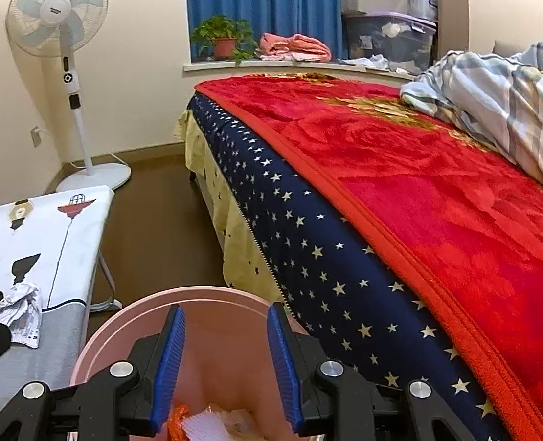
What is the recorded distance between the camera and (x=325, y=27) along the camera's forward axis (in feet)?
6.67

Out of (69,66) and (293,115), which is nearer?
(293,115)

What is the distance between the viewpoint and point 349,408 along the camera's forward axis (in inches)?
2.41

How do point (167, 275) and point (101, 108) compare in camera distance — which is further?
point (101, 108)

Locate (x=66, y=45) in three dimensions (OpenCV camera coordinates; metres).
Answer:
(-0.825, -0.777, 0.896)

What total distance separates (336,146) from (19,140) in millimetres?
1216

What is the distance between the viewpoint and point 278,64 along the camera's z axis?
152.5 cm

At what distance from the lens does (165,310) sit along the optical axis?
1.058 ft

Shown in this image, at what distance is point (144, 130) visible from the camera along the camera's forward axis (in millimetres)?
1451

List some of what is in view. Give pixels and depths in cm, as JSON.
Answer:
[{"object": "pink bin", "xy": [108, 336], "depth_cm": 27.2}]

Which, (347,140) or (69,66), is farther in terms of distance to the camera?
(69,66)

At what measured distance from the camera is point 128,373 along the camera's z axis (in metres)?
0.07

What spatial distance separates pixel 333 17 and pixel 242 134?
222.3 cm

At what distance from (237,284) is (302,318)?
0.19 metres

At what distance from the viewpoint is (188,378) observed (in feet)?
1.29

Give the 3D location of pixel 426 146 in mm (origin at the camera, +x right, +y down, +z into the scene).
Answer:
(227, -108, 387)

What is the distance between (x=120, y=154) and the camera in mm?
1449

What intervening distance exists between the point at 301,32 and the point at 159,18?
1.21 m
